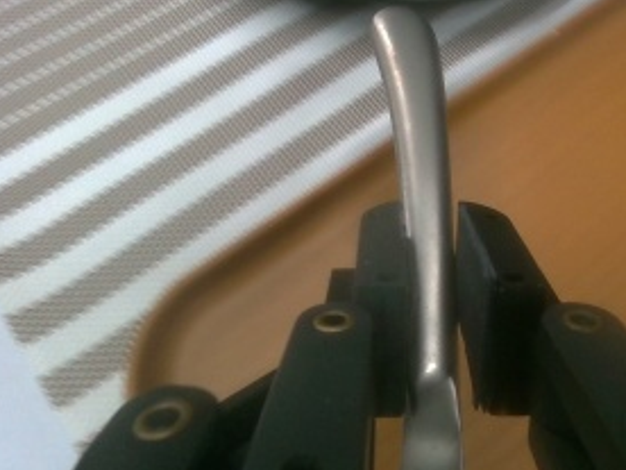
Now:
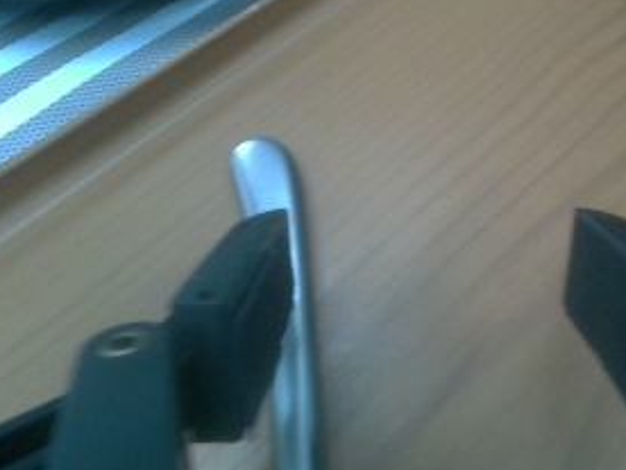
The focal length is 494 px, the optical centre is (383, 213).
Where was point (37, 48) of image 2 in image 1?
[349, 36]
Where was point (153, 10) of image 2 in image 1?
[443, 13]
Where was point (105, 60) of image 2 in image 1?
hidden
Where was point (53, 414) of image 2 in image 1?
on the gripper
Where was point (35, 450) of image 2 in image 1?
on the gripper
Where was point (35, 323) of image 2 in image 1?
hidden
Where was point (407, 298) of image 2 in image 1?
out of view
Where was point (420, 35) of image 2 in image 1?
out of view
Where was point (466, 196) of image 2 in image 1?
out of view
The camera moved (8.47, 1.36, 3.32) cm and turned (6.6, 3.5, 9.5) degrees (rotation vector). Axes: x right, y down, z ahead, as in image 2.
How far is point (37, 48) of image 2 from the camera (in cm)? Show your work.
Same point in image 1: (349, 36)
Lens distortion: small
Without the rotation = (349, 36) rotated by (-6.6, -3.5, -9.5) degrees = (297, 107)
Disparity in x = 297 - 37 = 260 px
Pixels from centre = 297 - 383 = -86 px
Depth = (focal length * move right - pixels from centre * move ahead) / disparity = (494 * 8.47 - (-86) * 3.32) / 260 = (4184.18 - (-285.52)) / 260 = 4469.7 / 260 = 17.2 cm
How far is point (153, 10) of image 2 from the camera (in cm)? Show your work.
Same point in image 1: (443, 13)
Lens distortion: small
Without the rotation = (443, 13) rotated by (-6.6, -3.5, -9.5) degrees = (383, 73)
Disparity in x = 383 - 153 = 230 px
Pixels from centre = 383 - 383 = 0 px
Depth = (focal length * move right - pixels from centre * move ahead) / disparity = (494 * 8.47 - 0 * 3.32) / 230 = (4184.18 - 0) / 230 = 4184.18 / 230 = 18.2 cm
